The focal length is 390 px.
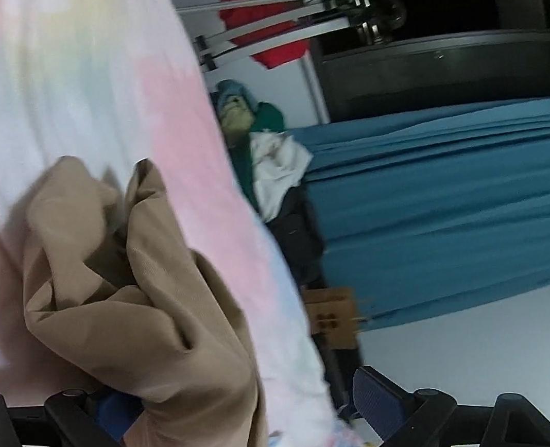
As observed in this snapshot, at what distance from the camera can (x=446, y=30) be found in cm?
167.9

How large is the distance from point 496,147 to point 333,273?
105.7 cm

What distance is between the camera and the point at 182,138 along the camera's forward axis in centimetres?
41.6

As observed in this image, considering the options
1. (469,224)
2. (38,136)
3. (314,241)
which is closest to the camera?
(38,136)

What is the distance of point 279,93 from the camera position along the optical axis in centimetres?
165.1

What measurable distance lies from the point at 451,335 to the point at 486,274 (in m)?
0.391

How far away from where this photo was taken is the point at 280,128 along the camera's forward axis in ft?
4.820

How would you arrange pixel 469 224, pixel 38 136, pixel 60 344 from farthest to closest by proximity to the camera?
1. pixel 469 224
2. pixel 38 136
3. pixel 60 344

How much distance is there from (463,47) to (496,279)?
50.11 inches

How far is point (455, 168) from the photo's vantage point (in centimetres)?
167.0

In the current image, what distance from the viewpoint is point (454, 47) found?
164.8 cm

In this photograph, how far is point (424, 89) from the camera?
1.775 m

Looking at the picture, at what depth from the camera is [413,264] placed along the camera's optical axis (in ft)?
6.180

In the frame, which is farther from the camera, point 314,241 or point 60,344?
point 314,241

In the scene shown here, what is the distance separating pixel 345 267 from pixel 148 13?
1.669 m

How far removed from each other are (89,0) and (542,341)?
2319 mm

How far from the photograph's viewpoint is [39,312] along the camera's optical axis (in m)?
0.112

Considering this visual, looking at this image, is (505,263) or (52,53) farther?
(505,263)

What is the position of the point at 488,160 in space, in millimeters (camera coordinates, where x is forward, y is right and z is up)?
(1641, 1032, 335)

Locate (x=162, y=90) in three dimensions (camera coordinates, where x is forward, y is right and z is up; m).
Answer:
(0.393, -0.120, 0.150)

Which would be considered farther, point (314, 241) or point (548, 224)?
point (548, 224)

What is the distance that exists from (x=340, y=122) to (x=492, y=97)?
2.872ft

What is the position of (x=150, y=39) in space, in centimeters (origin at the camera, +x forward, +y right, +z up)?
(37.8, -13.3, 21.0)
